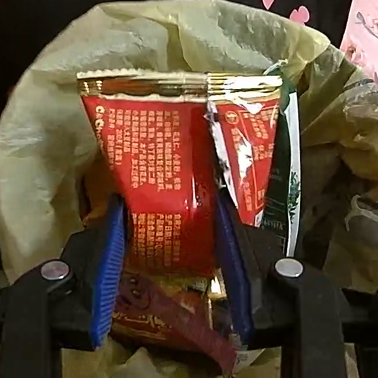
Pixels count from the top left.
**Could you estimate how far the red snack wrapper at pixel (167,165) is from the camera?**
11.5cm.

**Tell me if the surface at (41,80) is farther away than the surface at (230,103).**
Yes.

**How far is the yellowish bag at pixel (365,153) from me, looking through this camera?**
19.1cm.

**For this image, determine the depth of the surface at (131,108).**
11.4cm.

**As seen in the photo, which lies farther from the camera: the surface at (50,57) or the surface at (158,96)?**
The surface at (50,57).

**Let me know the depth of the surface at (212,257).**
12.2cm.

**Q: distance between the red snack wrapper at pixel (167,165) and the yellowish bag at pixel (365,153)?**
13.4cm.

